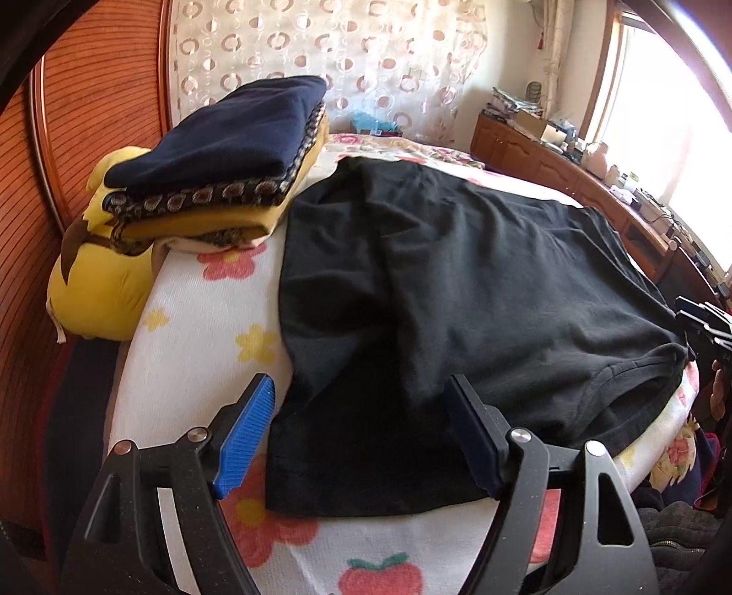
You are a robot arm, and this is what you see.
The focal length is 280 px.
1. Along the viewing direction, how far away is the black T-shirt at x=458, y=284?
17.9 cm
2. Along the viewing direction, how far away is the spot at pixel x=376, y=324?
15.6 cm
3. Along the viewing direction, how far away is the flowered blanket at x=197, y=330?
13.6 cm
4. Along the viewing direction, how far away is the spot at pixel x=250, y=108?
17.5 cm
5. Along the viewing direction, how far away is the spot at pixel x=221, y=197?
15.7 cm
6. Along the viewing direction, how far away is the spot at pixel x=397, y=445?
11.6 cm
